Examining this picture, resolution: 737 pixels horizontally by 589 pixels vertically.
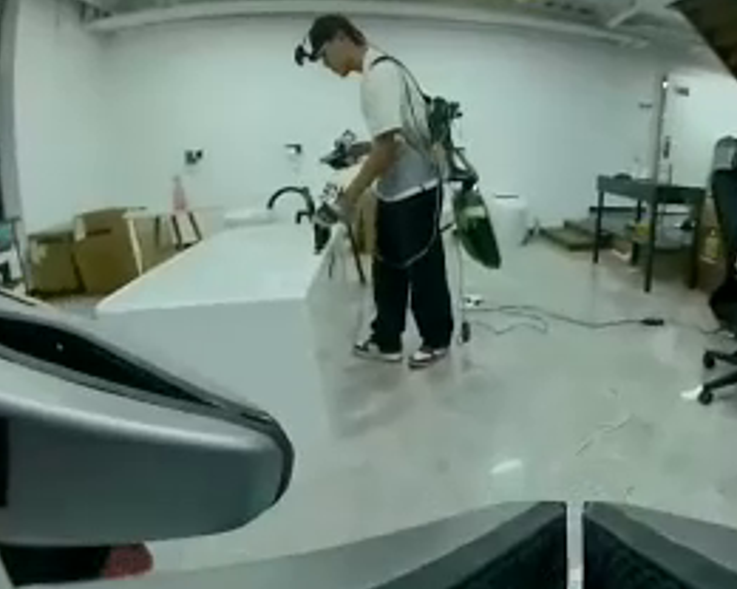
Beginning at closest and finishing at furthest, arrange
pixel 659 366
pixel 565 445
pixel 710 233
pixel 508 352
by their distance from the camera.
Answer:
pixel 565 445 < pixel 659 366 < pixel 508 352 < pixel 710 233

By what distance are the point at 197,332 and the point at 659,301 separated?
2694 mm

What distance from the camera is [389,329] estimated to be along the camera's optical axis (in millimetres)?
2088

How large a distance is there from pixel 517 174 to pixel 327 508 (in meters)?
4.364

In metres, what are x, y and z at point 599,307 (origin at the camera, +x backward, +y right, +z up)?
(-2.508, 1.468, -0.086)

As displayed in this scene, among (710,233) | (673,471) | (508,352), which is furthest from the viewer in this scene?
(710,233)

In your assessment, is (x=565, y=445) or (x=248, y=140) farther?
(x=248, y=140)

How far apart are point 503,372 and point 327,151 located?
373.2cm

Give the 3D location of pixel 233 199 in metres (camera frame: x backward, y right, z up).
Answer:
(-5.173, -1.549, 1.042)

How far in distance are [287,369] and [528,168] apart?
162.45 inches

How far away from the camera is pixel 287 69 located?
4.668 m

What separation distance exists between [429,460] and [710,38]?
15.098 feet

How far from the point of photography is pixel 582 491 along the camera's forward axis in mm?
1121

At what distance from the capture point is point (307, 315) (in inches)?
57.53

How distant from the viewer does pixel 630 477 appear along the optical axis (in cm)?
111.2

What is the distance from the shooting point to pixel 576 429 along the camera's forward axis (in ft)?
4.620

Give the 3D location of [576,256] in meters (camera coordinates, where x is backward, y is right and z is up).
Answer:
(-3.788, 1.955, 0.385)

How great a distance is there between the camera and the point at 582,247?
13.120 ft

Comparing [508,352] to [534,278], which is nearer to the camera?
[508,352]

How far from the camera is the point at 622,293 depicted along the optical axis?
2.719m

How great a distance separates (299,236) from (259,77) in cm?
314.7

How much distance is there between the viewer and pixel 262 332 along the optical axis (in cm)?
147.7
